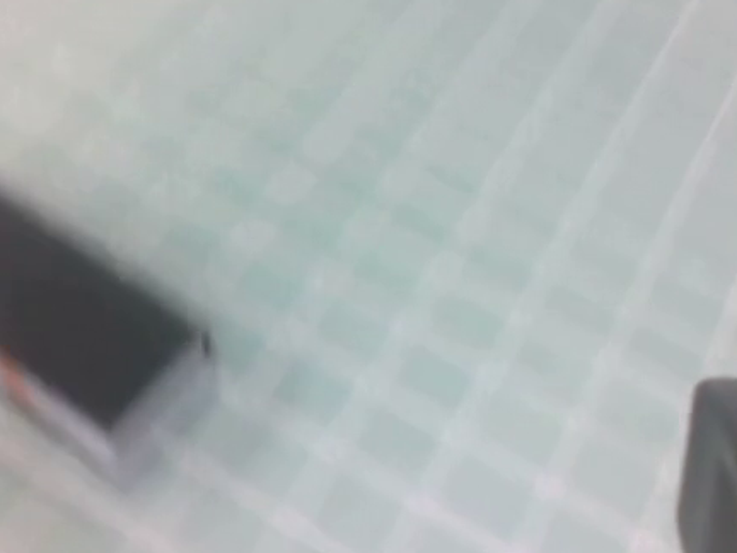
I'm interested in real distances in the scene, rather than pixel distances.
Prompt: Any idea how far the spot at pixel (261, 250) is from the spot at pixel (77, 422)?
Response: Close to 0.149 m.

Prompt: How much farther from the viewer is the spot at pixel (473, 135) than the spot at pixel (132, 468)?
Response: I'd say 0.151 m.

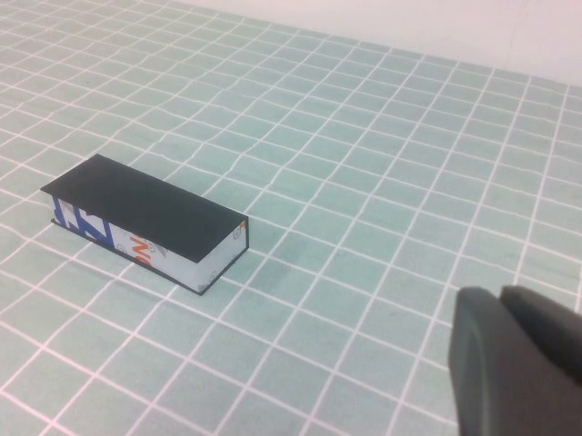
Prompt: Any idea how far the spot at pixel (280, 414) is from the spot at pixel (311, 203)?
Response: Close to 0.224 m.

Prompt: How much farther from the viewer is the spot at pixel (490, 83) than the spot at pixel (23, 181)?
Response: I'd say 0.165 m.

